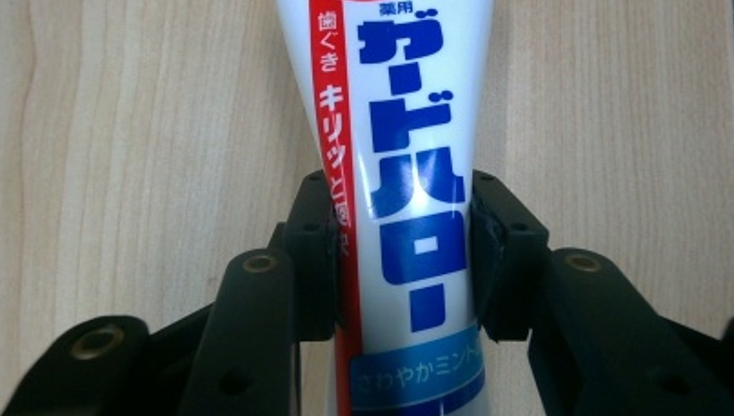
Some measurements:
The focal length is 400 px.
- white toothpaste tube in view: yes
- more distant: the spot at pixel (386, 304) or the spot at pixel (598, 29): the spot at pixel (598, 29)
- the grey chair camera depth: not in the image
